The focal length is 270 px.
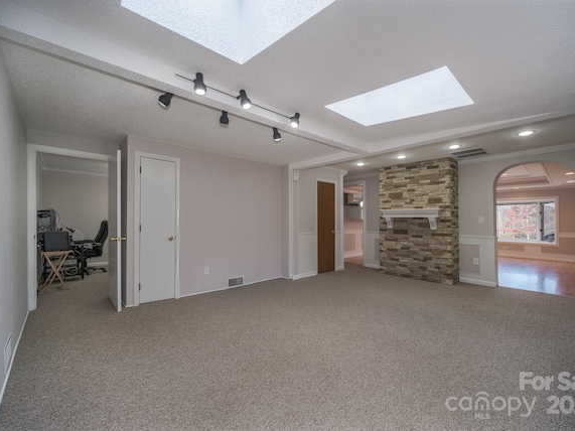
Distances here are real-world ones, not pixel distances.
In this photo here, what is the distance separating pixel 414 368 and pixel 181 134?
361 cm

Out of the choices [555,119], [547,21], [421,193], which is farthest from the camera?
[421,193]

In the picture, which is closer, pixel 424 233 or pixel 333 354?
pixel 333 354

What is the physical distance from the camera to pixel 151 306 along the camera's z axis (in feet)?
12.3

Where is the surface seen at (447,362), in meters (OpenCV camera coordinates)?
(1.31, 1.20, 2.18)

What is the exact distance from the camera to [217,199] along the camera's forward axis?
15.1 ft

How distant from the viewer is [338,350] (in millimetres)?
2415

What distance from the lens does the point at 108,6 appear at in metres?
1.55

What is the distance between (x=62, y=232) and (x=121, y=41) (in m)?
4.60

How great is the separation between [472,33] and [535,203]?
9528 mm

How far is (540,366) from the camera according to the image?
2.08 m

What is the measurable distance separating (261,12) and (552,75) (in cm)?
223

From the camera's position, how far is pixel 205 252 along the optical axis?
4.48 metres

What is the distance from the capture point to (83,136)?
3.85 m

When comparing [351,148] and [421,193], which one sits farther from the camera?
[421,193]

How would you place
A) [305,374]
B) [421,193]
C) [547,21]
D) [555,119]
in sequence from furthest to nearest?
[421,193] > [555,119] > [305,374] > [547,21]

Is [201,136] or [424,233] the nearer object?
[201,136]

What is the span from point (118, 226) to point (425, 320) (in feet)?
12.8

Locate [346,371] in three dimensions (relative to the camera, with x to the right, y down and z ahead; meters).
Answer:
(0.46, 1.20, 2.09)

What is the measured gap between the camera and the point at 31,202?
372 cm

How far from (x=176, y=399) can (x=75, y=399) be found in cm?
66

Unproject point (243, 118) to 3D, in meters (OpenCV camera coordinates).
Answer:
(-0.47, -1.04, 2.96)

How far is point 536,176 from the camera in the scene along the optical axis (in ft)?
22.9
